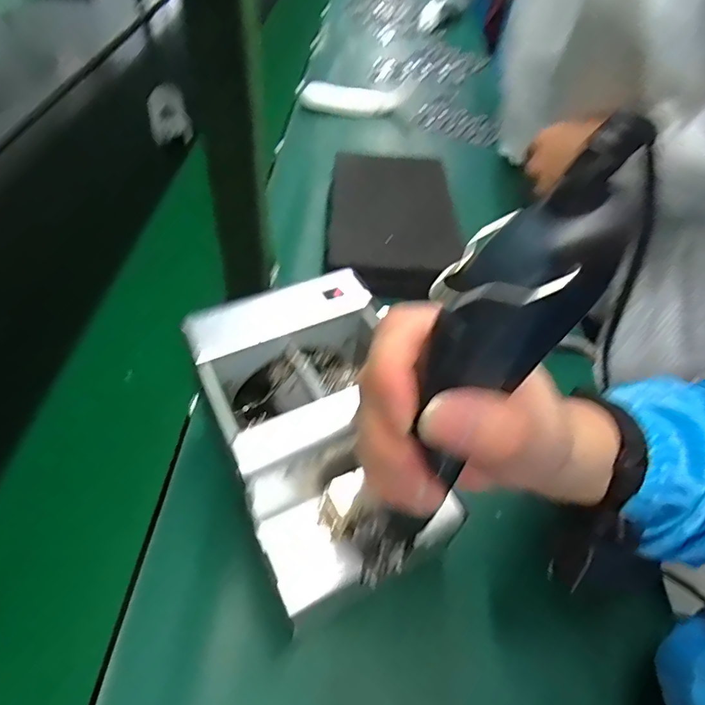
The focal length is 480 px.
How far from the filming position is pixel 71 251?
54.8 centimetres

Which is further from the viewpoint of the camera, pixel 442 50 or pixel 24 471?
pixel 442 50

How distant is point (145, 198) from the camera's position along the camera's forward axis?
56.7 cm

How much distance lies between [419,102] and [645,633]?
866 millimetres

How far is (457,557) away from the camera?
0.37 m

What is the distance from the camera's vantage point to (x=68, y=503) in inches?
18.66

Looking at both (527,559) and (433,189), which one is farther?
(433,189)

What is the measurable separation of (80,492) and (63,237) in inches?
11.15

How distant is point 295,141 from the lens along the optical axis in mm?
793

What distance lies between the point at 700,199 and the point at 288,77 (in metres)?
1.87

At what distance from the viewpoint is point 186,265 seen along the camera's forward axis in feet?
1.90

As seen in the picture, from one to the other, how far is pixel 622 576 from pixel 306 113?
79.4 cm

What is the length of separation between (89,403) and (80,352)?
59mm

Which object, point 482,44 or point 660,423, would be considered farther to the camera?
point 482,44

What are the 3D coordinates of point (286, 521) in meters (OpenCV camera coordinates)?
(-0.041, 0.104, 0.300)

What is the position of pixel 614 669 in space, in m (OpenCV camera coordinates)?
(0.174, 0.210, 0.329)

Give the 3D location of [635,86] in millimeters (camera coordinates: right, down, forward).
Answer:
(256, -241, 436)

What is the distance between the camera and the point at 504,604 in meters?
0.35

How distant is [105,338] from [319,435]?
1.286ft

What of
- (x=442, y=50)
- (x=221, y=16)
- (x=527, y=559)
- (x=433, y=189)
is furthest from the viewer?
(x=442, y=50)

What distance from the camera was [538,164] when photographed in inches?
20.74

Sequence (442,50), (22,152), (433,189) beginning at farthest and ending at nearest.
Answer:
(442,50)
(433,189)
(22,152)

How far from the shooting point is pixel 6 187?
509mm
